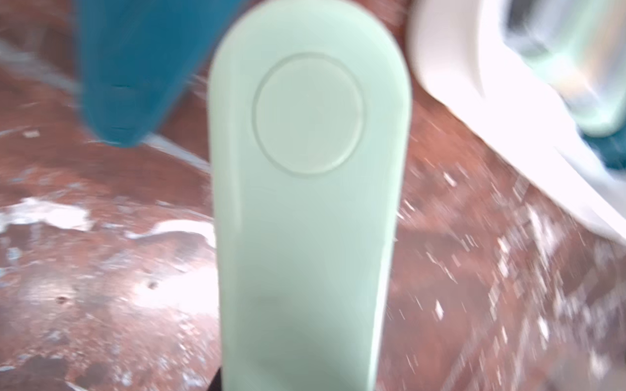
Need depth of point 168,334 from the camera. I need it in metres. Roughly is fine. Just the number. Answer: 0.19
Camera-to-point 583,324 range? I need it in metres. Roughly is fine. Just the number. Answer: 0.45
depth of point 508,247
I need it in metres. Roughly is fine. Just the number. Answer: 0.33
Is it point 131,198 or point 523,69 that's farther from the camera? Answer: point 523,69
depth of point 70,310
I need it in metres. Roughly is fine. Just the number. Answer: 0.16
